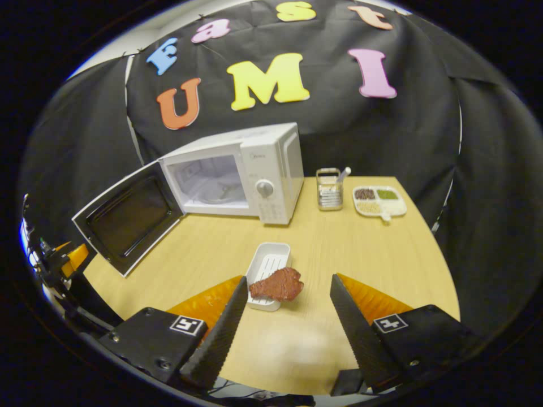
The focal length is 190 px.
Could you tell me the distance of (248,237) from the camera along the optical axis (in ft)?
1.47

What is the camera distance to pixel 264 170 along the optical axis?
37.4cm

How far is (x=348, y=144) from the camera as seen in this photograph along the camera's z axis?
0.70 metres

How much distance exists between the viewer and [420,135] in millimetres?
535

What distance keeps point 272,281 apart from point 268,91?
0.80 metres

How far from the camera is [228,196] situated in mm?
581

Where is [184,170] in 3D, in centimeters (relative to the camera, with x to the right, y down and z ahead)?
(-31.0, -13.4, 58.0)

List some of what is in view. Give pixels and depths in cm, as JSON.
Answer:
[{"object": "white tray", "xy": [269, 264], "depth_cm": 33.6}]

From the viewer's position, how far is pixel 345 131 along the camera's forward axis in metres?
0.67

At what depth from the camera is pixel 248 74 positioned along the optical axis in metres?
0.61

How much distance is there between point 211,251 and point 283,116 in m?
0.66

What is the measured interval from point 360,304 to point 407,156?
2.734 ft

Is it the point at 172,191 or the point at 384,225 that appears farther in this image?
the point at 172,191

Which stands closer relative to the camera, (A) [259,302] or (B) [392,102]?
(A) [259,302]

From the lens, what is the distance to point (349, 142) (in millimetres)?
687

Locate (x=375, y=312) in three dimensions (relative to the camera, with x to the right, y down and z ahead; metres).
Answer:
(0.061, 0.074, 0.075)

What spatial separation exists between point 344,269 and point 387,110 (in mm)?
725

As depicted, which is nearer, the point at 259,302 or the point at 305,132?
the point at 259,302
